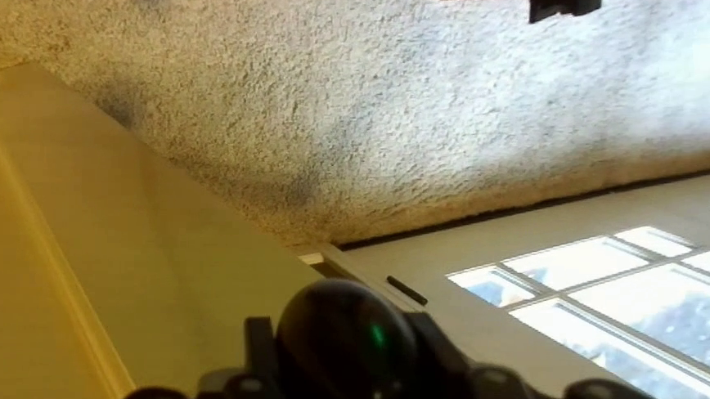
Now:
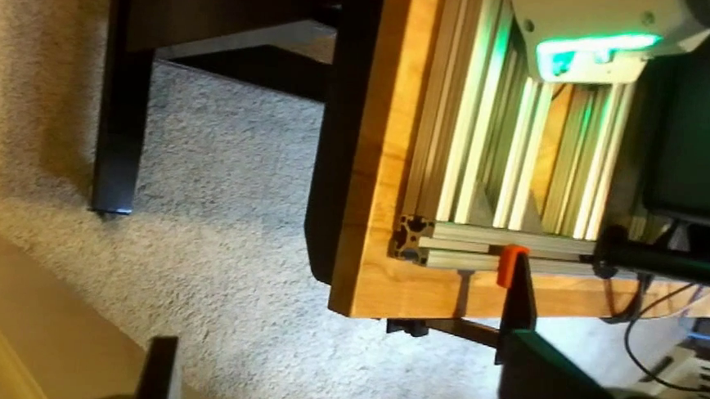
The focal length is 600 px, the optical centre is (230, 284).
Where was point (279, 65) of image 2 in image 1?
out of view
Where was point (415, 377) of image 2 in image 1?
[560, 109]
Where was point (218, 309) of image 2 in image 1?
[304, 73]
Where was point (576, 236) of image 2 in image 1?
out of view
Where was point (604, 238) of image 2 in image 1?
out of view
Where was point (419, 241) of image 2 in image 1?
out of view
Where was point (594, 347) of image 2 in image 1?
out of view
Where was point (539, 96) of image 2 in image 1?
out of view
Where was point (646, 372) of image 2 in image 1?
out of view
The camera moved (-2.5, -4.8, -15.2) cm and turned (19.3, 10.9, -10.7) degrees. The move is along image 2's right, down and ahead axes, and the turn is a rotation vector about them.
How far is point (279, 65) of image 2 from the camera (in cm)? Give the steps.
Match in image 1: out of view, so can't triangulate
Depth by eye ≈ 118.6 cm
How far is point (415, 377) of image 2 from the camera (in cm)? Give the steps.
Match in image 1: (560, 109)
Lens distortion: small
Corrected for the turn = (560, 109) rotated by (-19.3, -10.9, 10.7) degrees = (424, 368)
Disparity in x = 424 - 415 = 9 px, too small to triangulate
Depth by eye ≈ 173.3 cm
